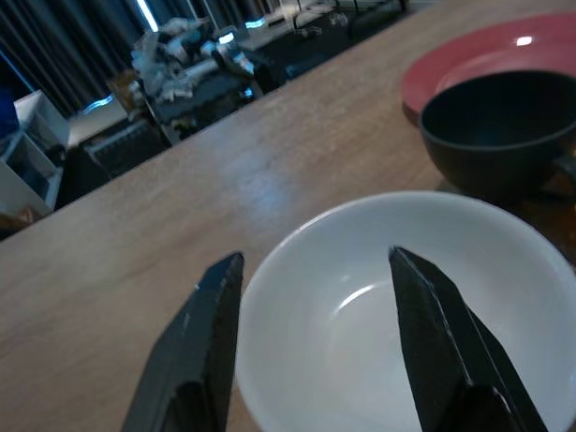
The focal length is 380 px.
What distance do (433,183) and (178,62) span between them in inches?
53.90

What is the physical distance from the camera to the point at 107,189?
0.509 m

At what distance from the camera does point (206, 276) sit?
0.304 ft

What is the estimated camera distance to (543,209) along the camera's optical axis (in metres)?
0.242

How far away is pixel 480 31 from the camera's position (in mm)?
426

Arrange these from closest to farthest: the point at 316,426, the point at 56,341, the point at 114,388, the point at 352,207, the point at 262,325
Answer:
the point at 316,426, the point at 262,325, the point at 352,207, the point at 114,388, the point at 56,341

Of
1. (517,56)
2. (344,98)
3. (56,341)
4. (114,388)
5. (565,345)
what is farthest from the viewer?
(344,98)

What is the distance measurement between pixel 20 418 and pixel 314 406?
0.731ft

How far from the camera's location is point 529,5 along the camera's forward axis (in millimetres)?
475

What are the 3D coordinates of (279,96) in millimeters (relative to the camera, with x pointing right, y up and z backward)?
(-11, 168, -538)

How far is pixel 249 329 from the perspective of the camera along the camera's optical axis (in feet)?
0.657

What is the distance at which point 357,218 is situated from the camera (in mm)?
232

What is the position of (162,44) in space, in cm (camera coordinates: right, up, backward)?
(-48.3, 66.2, -145.7)

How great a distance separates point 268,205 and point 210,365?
0.942 ft

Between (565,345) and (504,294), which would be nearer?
(565,345)

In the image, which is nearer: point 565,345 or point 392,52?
point 565,345

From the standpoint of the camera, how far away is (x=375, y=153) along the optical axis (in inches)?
14.04

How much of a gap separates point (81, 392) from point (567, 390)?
285mm

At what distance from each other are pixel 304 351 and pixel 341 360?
0.021 meters

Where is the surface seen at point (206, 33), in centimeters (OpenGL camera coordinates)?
(-32.2, 72.5, -149.9)

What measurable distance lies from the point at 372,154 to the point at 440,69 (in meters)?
0.148

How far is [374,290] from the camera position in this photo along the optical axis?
233 mm

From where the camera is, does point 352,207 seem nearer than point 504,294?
No
